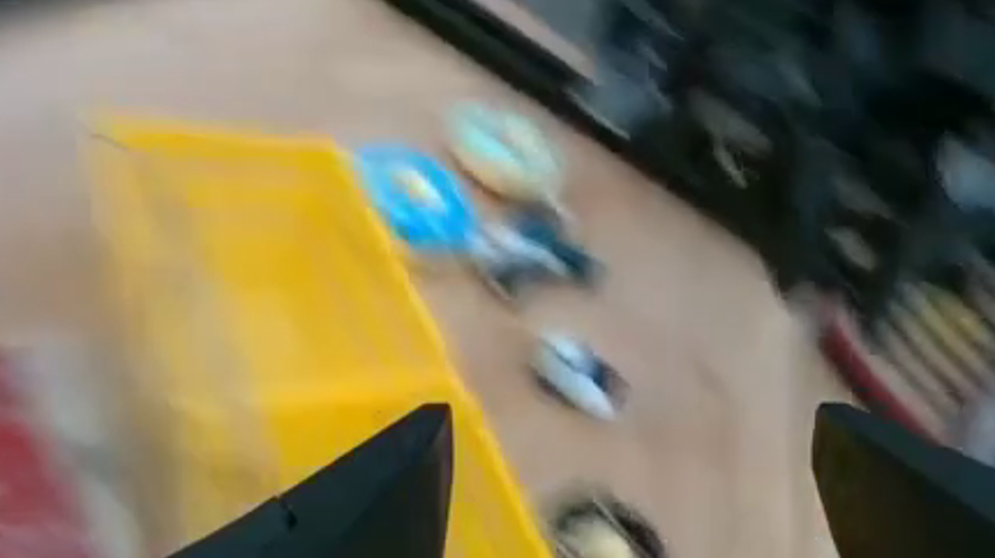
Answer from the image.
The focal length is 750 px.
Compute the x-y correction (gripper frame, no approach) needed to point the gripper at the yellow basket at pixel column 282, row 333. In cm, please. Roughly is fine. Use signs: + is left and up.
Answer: (14, -8)
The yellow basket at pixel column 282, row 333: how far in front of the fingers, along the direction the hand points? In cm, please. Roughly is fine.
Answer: 23
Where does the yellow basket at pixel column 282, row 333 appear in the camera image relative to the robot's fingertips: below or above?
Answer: above
